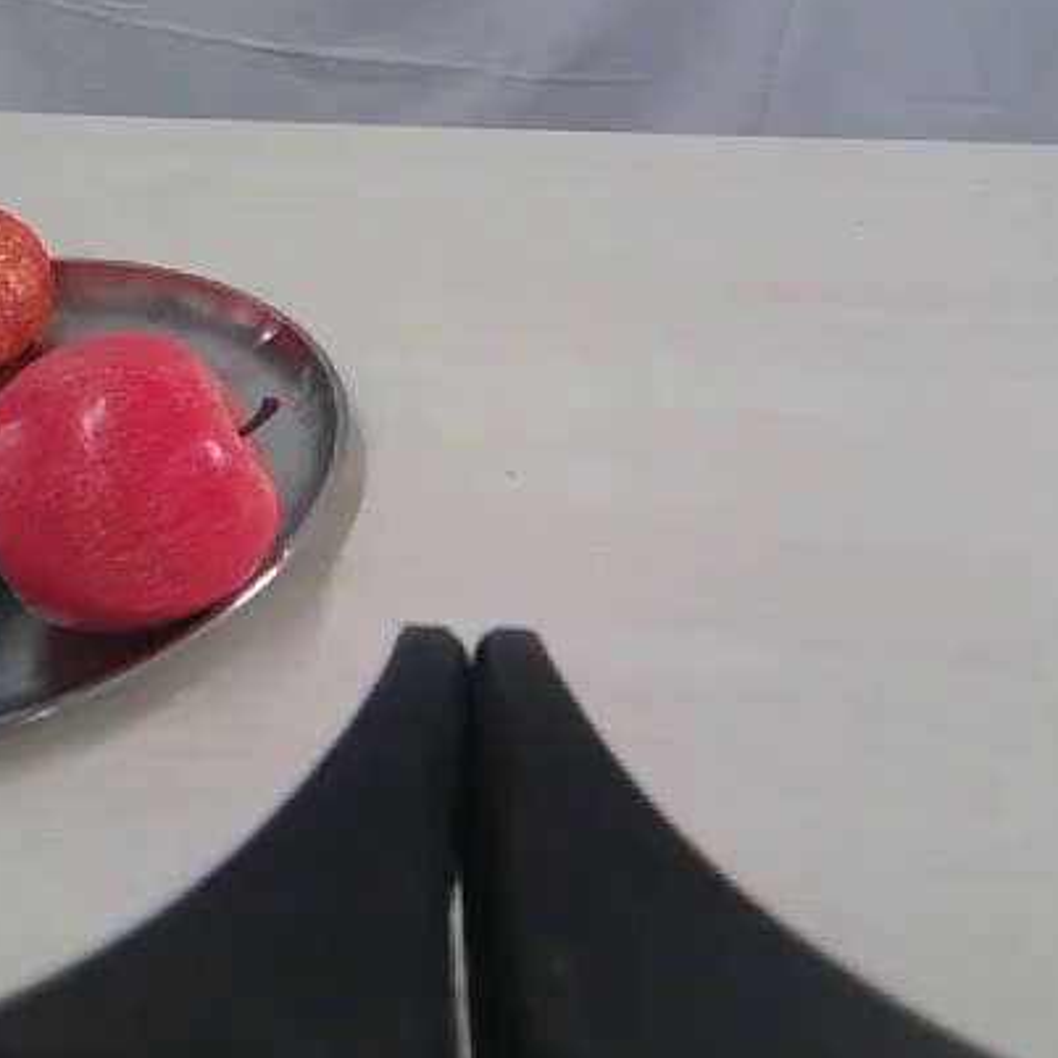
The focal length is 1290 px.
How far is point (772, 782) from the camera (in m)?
0.329
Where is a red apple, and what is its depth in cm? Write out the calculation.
Position in the image: (122, 496)
Edges: (53, 350), (177, 617)
Apparent size = sqrt((177 - 53)^2 + (617 - 350)^2) = 294 px
Physical size: about 8.2 cm
Depth = focal length * physical size / apparent size = 1290 * 8.2 / 294 = 36.0 cm
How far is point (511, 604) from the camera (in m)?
0.385
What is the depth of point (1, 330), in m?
0.477
